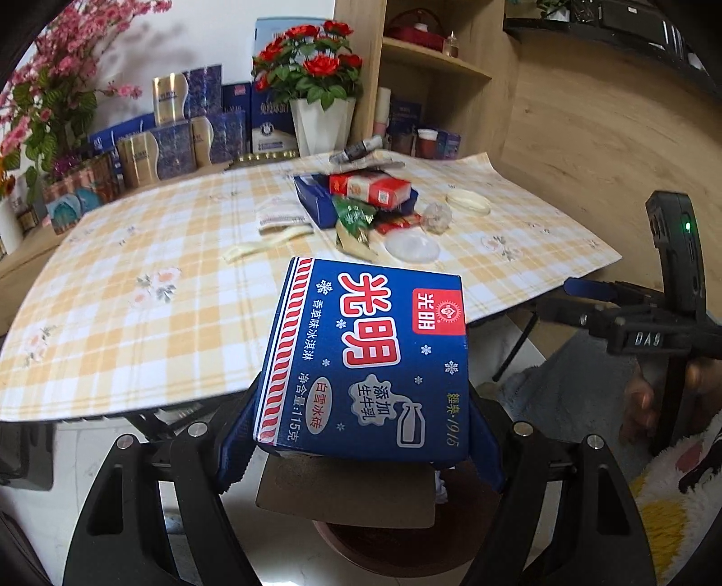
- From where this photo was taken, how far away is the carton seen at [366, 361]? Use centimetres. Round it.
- 10 centimetres
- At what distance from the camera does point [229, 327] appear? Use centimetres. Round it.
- 21 centimetres
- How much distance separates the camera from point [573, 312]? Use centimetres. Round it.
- 14 centimetres
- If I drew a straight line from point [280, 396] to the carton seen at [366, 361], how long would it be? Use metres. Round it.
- 0.03 metres
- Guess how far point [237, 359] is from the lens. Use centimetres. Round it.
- 19 centimetres
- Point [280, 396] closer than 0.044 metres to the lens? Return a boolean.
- false
